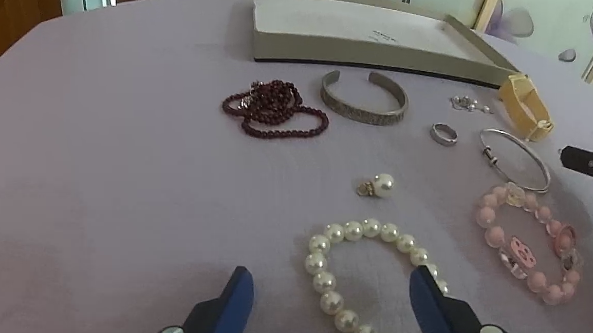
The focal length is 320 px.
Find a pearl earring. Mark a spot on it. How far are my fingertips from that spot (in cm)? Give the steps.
Where the fingertips would meet: at (332, 278), depth ≈ 13.1 cm
Pearl earring: at (381, 186), depth ≈ 16.5 cm
Ahead = object depth - fingertip depth = 16.5 - 13.1 = 3.4 cm
Right of the fingertips ≈ 2.5 cm
Down from the fingertips ≈ -4.0 cm
Distance = √(ahead² + right² + down²) = √(3.4² + 2.5² + (-4.0)²) = 5.8 cm
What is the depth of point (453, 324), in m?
0.079
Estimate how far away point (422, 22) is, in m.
0.407
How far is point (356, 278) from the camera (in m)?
0.135
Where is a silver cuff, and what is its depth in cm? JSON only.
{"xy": [340, 107], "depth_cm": 21.0}
